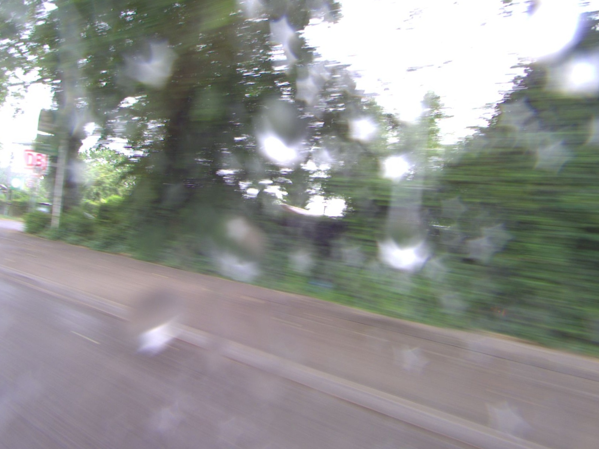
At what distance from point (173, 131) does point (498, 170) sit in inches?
343

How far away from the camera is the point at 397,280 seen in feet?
25.0

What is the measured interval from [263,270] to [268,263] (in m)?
0.22

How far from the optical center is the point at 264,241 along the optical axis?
10.3m

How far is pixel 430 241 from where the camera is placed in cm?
837

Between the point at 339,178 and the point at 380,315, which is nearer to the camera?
the point at 380,315

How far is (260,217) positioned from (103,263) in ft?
15.9

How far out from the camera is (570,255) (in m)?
6.59

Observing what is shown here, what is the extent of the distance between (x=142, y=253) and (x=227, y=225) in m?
3.46

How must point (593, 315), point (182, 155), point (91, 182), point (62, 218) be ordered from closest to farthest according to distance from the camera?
point (593, 315)
point (182, 155)
point (62, 218)
point (91, 182)

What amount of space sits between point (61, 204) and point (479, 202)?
16.3 m

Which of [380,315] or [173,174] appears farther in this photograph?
[173,174]

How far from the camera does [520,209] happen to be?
681 cm

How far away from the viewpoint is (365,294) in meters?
8.10

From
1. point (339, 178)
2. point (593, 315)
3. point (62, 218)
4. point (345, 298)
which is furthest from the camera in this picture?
point (62, 218)

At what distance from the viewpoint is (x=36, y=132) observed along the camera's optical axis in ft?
46.3

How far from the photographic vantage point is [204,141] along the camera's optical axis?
1113 cm

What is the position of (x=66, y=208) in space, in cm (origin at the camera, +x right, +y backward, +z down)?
(-1036, -1594, -70)

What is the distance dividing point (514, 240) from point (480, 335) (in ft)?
5.87

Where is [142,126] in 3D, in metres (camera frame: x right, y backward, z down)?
(-3.60, -8.31, -2.15)

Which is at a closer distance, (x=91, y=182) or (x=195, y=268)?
(x=195, y=268)

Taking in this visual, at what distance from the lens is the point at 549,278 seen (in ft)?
21.6

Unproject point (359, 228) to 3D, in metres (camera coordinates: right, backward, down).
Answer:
(1.36, -8.58, 0.09)
